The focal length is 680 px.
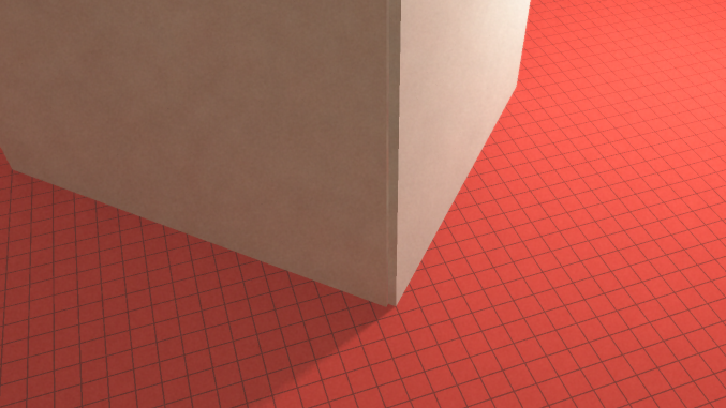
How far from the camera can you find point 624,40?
0.77 m

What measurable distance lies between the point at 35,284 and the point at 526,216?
15.59 inches

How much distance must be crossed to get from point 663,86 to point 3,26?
609 mm

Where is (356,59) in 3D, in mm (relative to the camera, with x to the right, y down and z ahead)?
(-3, -78, 368)

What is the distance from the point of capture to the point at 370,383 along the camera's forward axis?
0.47 metres

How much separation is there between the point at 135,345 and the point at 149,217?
12.5 cm

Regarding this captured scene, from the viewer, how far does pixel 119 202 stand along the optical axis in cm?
58.7

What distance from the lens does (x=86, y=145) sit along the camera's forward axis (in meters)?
0.55

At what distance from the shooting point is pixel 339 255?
496 mm

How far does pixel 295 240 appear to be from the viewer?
50.8cm

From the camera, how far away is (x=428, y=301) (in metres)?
0.52

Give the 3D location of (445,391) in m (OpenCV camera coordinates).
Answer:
(0.056, 0.128, 0.462)

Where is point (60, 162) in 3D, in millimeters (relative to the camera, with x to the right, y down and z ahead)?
(-254, -35, 586)

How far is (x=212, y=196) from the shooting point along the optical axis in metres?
0.52

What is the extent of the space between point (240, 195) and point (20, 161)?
24.4cm

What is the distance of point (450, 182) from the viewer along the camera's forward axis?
559 mm
